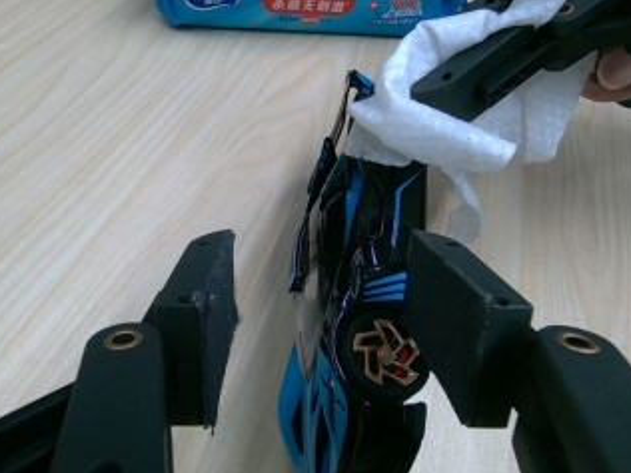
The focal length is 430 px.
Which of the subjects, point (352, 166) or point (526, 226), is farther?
point (526, 226)

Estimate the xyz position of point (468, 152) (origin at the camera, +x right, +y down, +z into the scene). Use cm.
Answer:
(4.2, -2.3, 12.3)

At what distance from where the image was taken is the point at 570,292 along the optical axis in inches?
8.19

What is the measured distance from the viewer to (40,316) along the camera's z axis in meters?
0.158

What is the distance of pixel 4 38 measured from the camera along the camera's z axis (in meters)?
0.248

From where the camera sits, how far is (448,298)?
81 millimetres

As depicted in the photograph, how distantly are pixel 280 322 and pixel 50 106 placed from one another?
0.172 m

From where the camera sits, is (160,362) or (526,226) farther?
(526,226)

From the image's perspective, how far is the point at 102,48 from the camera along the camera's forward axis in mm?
257

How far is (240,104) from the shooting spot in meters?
0.247

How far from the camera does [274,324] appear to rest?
0.569 ft

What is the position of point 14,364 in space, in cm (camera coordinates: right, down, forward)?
(-10.8, 4.6, 14.7)

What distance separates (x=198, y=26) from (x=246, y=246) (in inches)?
6.95

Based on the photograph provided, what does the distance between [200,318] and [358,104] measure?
3.22 inches

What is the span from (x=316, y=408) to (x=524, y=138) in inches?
4.68

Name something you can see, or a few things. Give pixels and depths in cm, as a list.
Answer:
- wipe (458, 140): 12.1 cm

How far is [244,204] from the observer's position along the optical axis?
206mm

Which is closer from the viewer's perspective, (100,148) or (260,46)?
(100,148)
